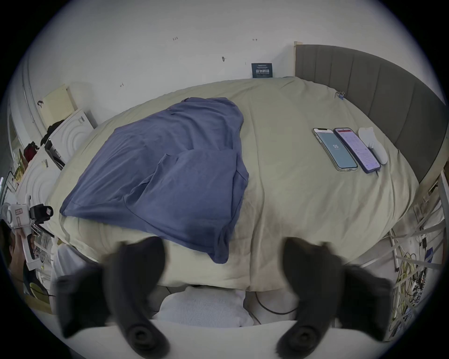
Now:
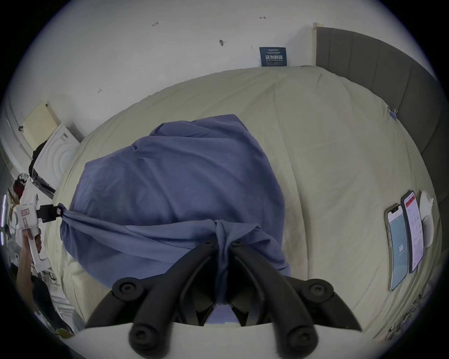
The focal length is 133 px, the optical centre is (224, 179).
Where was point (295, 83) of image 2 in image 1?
[267, 85]
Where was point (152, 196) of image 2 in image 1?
[181, 121]
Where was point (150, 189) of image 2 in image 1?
[180, 120]
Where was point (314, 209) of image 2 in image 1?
[258, 122]
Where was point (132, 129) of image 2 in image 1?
[158, 109]
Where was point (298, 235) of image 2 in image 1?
[249, 127]
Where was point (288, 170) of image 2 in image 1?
[247, 113]
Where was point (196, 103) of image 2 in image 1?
[204, 95]
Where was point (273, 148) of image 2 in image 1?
[242, 107]
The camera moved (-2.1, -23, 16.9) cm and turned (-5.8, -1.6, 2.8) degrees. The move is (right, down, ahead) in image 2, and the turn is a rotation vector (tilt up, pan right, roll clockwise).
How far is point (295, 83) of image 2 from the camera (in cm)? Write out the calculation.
In image 1: (267, 85)
Lens distortion: too large to triangulate
Depth ~ 32.0 cm
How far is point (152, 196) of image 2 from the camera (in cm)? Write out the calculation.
In image 1: (181, 121)
Lens distortion: too large to triangulate
Depth ~ 18.0 cm
